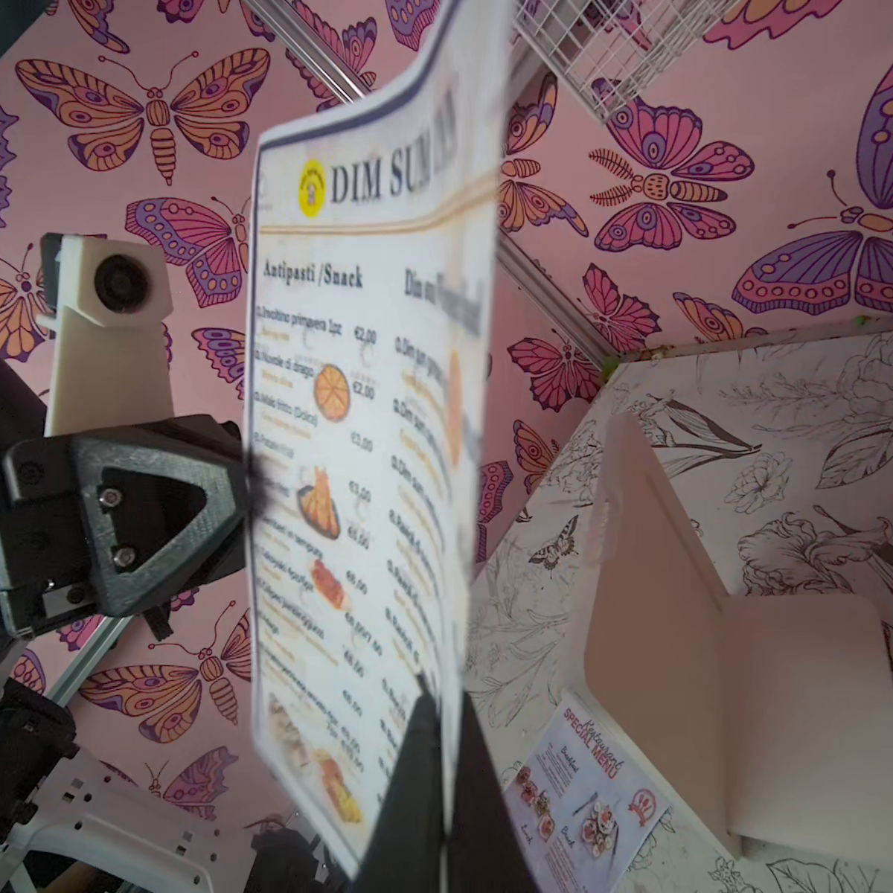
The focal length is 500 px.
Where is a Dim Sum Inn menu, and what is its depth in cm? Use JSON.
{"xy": [375, 178], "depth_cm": 10.7}
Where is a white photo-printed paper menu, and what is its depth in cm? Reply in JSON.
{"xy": [589, 804], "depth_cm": 41.2}
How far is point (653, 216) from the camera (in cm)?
59.4
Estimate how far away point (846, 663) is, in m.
0.320
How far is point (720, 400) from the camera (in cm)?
58.3
